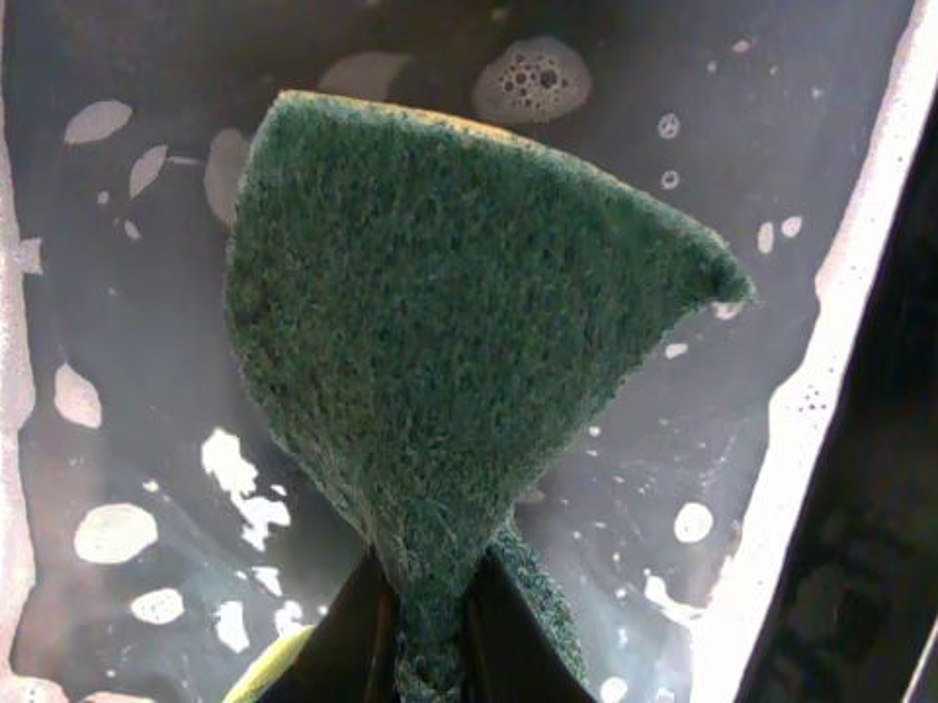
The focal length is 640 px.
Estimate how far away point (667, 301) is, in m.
0.086
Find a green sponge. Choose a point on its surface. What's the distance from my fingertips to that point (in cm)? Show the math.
Where the fingertips would meet: at (422, 577), depth ≈ 9.5 cm
Green sponge: at (466, 280), depth ≈ 8.2 cm
Forward = object depth − fingertip depth = 8.2 − 9.5 = -1.3 cm
Right of the fingertips ≈ 0.6 cm
Down from the fingertips ≈ -4.3 cm
Distance = √(forward² + right² + down²) = √((-1.3)² + 0.6² + (-4.3)²) = 4.5 cm
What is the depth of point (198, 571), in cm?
13.1
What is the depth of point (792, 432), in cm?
13.6
